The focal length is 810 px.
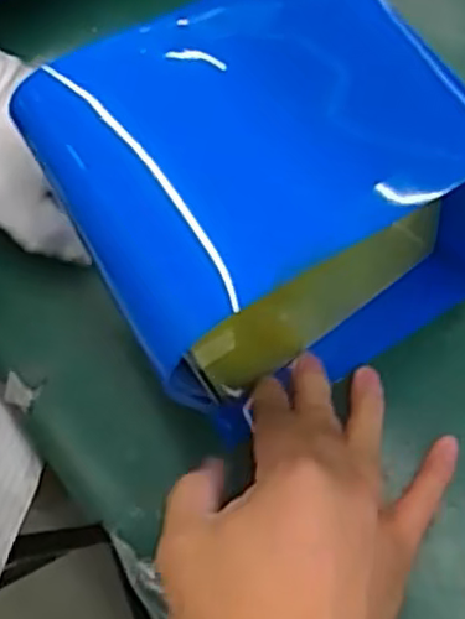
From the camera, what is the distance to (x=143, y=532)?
1.311 feet

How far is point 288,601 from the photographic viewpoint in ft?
0.986

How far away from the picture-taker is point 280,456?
1.084 feet

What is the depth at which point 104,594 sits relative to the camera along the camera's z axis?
38.29 inches

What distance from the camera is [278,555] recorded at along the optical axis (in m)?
0.305

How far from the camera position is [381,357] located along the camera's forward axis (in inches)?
16.06

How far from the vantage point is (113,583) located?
0.970 meters

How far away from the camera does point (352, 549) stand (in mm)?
311

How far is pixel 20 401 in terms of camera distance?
1.415 ft

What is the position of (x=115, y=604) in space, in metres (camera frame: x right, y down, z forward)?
(-0.119, 0.315, 0.969)
